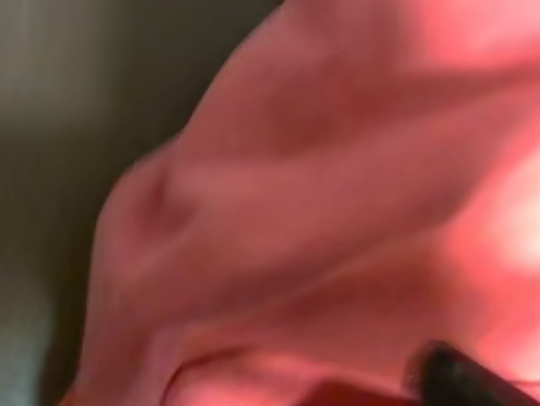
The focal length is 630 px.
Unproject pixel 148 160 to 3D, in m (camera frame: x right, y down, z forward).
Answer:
(-0.027, -0.009, 0.134)

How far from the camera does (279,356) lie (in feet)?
0.42

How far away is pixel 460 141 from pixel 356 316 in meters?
0.04

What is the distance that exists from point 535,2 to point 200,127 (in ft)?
0.29

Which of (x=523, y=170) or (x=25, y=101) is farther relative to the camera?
(x=523, y=170)

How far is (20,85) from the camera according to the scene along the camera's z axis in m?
0.13

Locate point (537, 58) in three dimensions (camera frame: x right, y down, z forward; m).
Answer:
(0.063, -0.035, 0.155)

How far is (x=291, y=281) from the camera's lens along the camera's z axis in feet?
0.43

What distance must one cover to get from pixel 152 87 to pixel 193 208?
3.0cm

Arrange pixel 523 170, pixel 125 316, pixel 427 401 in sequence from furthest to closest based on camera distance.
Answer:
1. pixel 523 170
2. pixel 125 316
3. pixel 427 401

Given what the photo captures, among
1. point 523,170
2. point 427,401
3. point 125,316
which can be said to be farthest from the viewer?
point 523,170

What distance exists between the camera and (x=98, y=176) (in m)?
0.13

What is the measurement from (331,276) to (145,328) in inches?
1.58

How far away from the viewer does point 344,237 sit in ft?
0.45

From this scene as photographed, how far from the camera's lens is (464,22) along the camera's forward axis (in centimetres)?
15.0

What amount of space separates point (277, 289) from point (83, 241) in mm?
42

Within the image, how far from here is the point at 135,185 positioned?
131 mm

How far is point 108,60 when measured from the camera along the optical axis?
0.431ft

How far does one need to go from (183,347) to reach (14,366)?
37mm

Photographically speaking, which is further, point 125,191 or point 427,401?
point 125,191

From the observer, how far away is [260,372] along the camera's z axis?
0.12m

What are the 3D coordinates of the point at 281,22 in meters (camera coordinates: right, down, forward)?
(0.002, -0.041, 0.141)

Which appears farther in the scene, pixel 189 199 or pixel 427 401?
pixel 189 199
